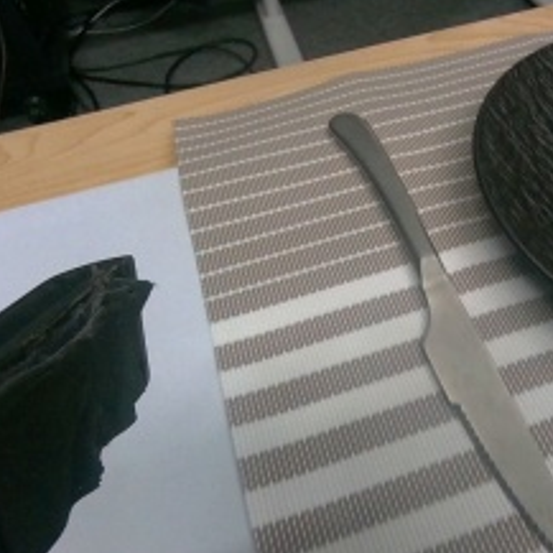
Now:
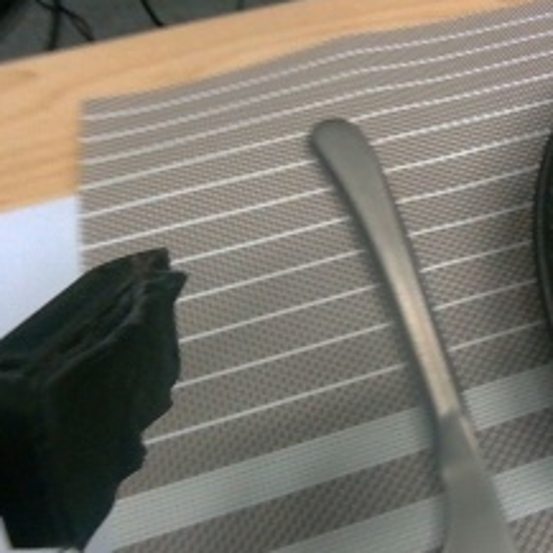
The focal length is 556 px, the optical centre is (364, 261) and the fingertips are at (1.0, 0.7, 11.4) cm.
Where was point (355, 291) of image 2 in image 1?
[365, 207]
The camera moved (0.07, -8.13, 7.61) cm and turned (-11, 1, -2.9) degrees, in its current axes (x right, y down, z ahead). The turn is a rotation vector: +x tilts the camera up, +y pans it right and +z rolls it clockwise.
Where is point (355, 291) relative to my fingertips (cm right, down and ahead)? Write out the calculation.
In image 1: (365, 207)
Lens distortion: small
Corrected for the turn = (365, 207) rotated by (11, -1, 2.9) degrees = (361, 96)
Parallax in y = 96 - 291 = -195 px
Pixels from centre = 96 - 261 = -165 px
Depth = (focal length * move down - pixels from centre * move ahead) / parallax = (556 * (-8.13) - (-165) * 7.61) / (-195) = (-4520.28 - (-1255.65)) / (-195) = -3264.63 / (-195) = 16.7 cm
Right of the camera = (x - centre x) * depth / focal length = (355 - 364) * 16.7 / 556 = -0.3 cm
Down from the camera = (y - centre y) * depth / focal length = (291 - 261) * 16.7 / 556 = 0.9 cm
From the fingertips = (right, down, depth) - fingertips = (-0.3, 0.9, 16.7) - (1.0, 0.7, 11.4) = (-1.3, 0.2, 5.3) cm
Between the fingers? no
